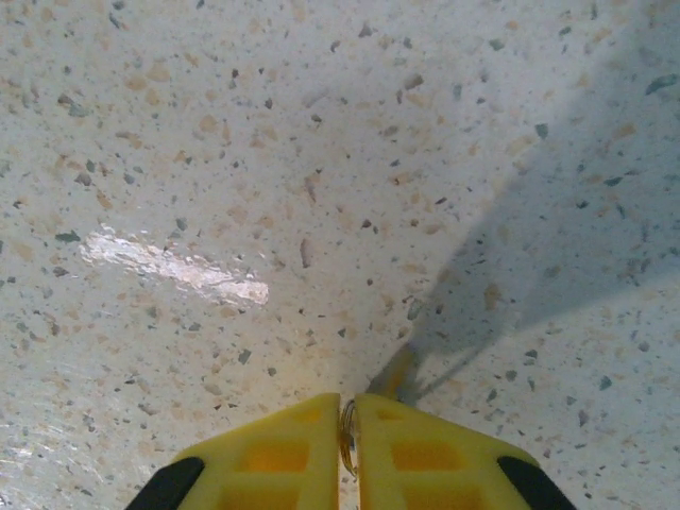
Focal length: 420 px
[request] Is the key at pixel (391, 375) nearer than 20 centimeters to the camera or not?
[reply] Yes
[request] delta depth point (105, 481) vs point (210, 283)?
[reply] Approximately 2.1 centimeters
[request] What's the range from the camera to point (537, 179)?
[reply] Approximately 8.1 centimeters
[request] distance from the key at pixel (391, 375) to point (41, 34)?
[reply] Approximately 10.2 centimeters
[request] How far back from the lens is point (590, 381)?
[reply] Approximately 9.3 centimeters
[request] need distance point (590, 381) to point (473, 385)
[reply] Approximately 2.6 centimeters
